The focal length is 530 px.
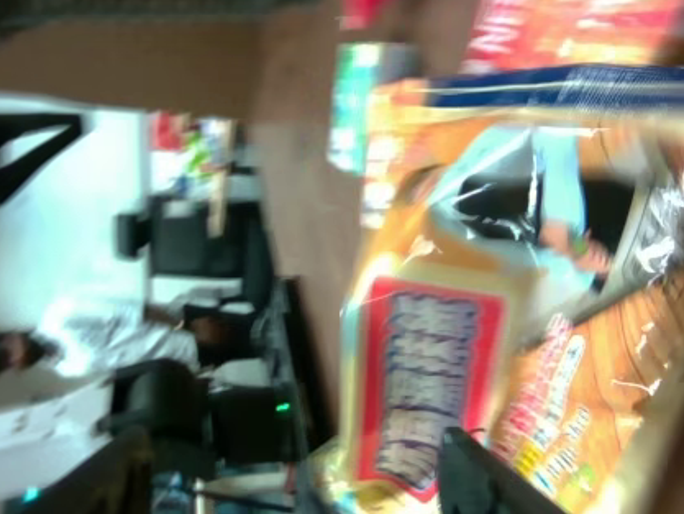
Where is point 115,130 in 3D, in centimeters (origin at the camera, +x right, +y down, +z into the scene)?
(-121.6, -67.8, 275.3)

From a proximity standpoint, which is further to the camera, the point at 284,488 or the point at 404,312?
the point at 284,488

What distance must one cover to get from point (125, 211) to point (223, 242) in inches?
23.96

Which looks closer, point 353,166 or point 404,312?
point 404,312

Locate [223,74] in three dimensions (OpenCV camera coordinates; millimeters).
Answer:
(-177, -271, 779)

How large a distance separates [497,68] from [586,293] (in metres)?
0.08

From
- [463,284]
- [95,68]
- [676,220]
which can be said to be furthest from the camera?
[95,68]

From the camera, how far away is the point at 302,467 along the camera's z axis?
1.329ft

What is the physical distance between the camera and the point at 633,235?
4.98 inches

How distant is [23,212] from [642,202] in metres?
3.23

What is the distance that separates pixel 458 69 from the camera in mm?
248

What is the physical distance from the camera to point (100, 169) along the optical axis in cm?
280.5

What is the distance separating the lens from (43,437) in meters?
0.37

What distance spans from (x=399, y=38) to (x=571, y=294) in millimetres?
218

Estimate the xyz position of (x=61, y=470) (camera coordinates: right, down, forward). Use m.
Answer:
(-0.204, 0.155, 0.368)

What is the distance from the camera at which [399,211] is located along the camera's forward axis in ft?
0.57

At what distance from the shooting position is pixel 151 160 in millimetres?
2581

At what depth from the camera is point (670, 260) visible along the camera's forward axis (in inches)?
4.86

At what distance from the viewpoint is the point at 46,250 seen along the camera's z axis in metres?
2.87

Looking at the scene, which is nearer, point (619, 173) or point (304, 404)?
point (619, 173)

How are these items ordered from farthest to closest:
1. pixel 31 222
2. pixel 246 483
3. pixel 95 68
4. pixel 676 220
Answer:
pixel 31 222, pixel 95 68, pixel 246 483, pixel 676 220

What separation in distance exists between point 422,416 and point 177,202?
97.31 inches

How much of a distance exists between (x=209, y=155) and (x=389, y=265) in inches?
87.43
